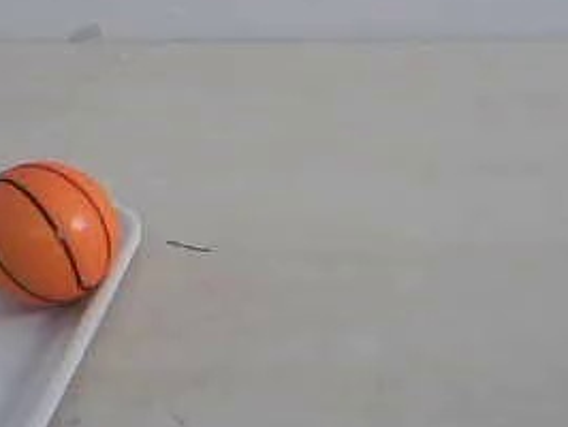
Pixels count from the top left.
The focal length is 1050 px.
Distance of the point at x=69, y=191 from the lens in m? Format: JSON
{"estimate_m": 0.423}
how far apart the point at x=453, y=244 and the orange ball seen at x=43, y=233
Measure in m. Format: JSON
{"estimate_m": 0.181}
If I'm looking through this camera, how far away is the orange ball seen at x=43, y=233 in m? Format: JSON
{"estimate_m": 0.414}
Identify whichever of the point at x=453, y=244 and the point at x=180, y=56 lies farther from the camera. Format: JSON
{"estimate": "point at x=180, y=56"}
Which is closer: the point at x=71, y=310, the point at x=255, y=101? Format: JSON
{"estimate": "point at x=71, y=310"}
What is the depth value of the point at x=470, y=359 in m? Format: JSON
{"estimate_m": 0.407}
depth of the point at x=359, y=86
Measure in m. Format: JSON
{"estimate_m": 0.621}
